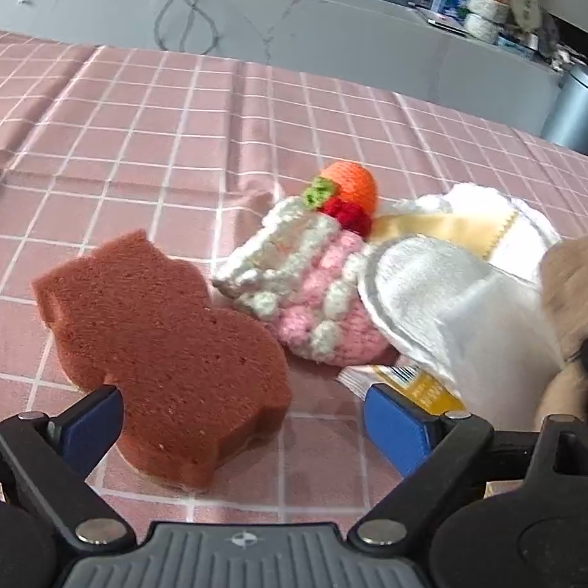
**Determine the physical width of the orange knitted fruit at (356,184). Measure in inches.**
1.5in.

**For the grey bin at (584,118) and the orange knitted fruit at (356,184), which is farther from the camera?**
The grey bin.

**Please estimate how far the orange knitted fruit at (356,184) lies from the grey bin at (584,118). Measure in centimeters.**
146.7cm.

